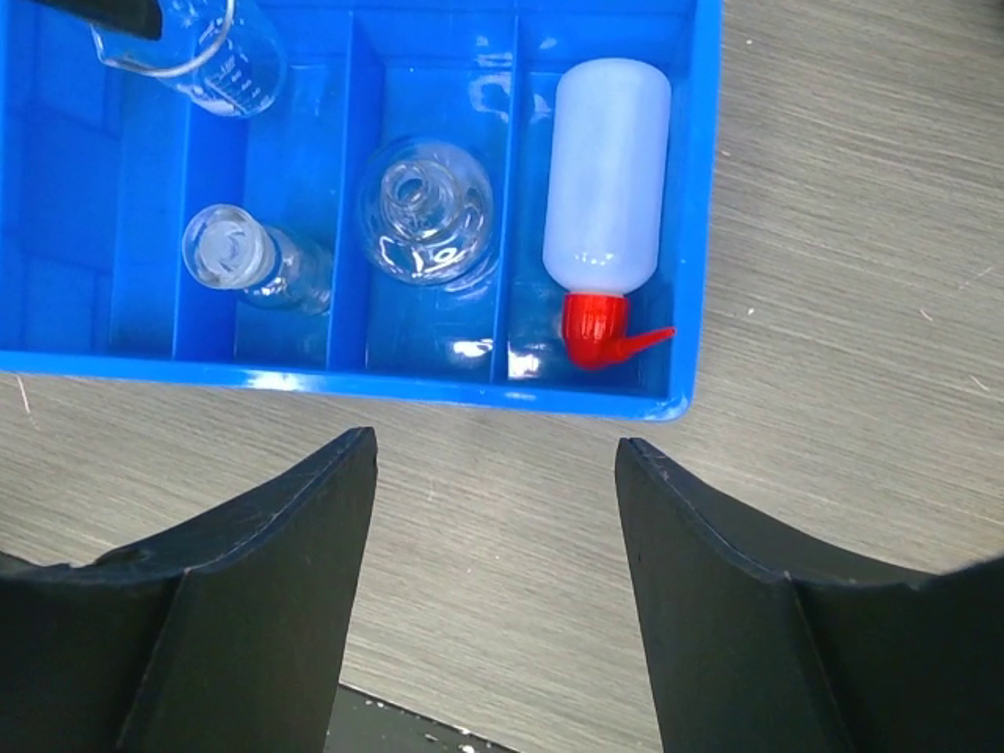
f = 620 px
I need the 3D location of the smaller narrow-necked vessel in the camera's coordinate frame (x forward, y left, z up). What is it in cm?
(27.4, 11.7, 5.2)
how far is the white squeeze bottle from the camera along each axis (x forward, y left, z up)? give three numbers in cm.
(29.7, -5.0, 10.7)
Where is the round flask located with respect to the camera? Answer as x, y, z in cm, with axes x forward, y left, z up.
(29.3, 3.9, 7.8)
